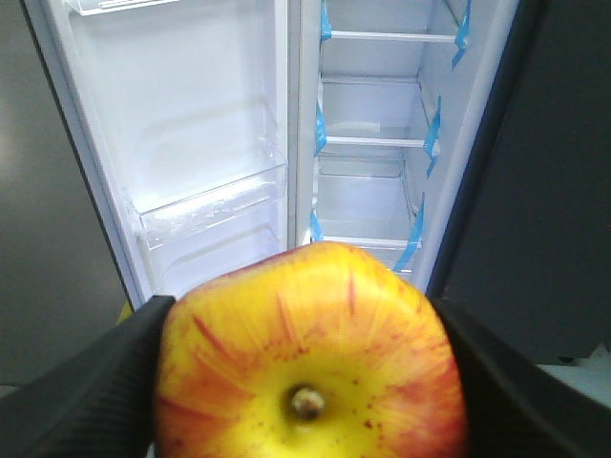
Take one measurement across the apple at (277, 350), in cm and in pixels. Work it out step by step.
True size ≈ 5.9 cm
Opposite edges: (160, 350), (451, 350)
Apparent size = 451 - 160 = 291 px
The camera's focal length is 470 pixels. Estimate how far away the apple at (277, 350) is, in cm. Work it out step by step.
Depth = focal length · true size / apparent size = 470 · 5.9 / 291 = 9.5 cm
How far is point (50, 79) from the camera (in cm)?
56.8
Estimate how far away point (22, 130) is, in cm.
168.6
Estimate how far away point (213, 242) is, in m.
0.945
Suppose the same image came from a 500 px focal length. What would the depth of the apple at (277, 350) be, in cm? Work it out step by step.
Depth = focal length · true size / apparent size = 500 · 5.9 / 291 = 10.1 cm
